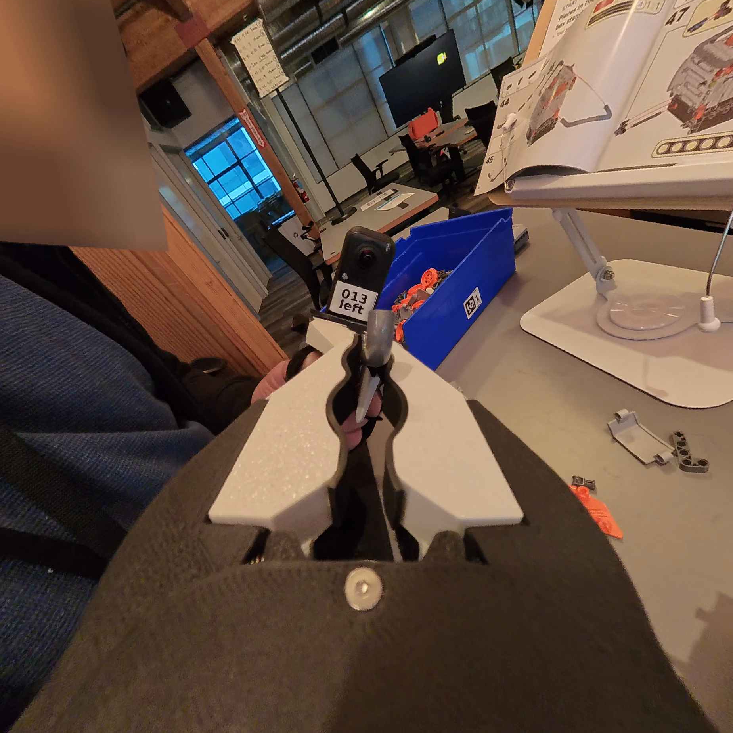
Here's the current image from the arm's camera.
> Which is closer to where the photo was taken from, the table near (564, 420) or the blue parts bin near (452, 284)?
the table
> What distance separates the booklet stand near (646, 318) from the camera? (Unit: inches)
13.3 in
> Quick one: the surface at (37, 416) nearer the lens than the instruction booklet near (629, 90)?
yes
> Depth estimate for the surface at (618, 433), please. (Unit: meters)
0.275 m
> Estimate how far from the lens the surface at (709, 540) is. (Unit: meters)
0.205 m
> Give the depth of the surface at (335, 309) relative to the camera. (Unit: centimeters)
30.2 cm
